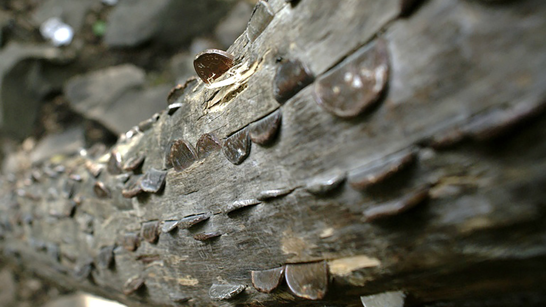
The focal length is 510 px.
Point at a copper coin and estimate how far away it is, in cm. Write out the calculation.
Pixel: (212, 64)
Edges: (195, 70), (232, 56)
Size in the image = √((232 - 195)² + (70 - 56)²) = 40 px
Real size ≈ 1.8 cm
Distance = focal length × real size / size in the image = 510 × 1.8 / 40 = 22.9 cm
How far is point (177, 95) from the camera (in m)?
0.281
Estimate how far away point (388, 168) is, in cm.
17.5
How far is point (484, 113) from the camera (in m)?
0.158
